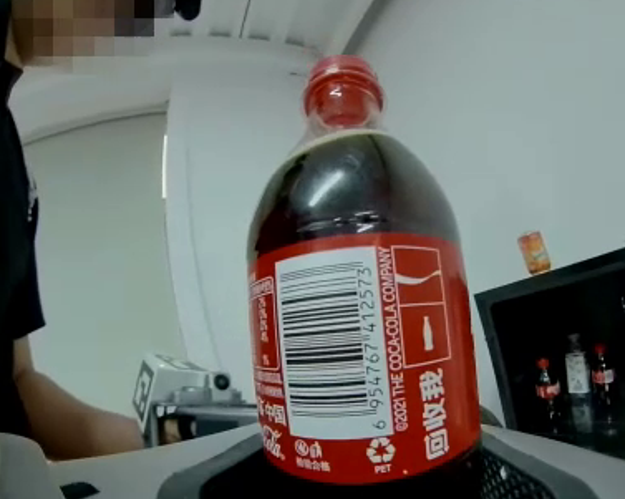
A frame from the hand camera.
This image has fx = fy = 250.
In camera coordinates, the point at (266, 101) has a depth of 1377 mm.
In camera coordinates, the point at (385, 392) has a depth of 59 mm.
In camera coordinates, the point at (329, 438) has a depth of 59 mm.
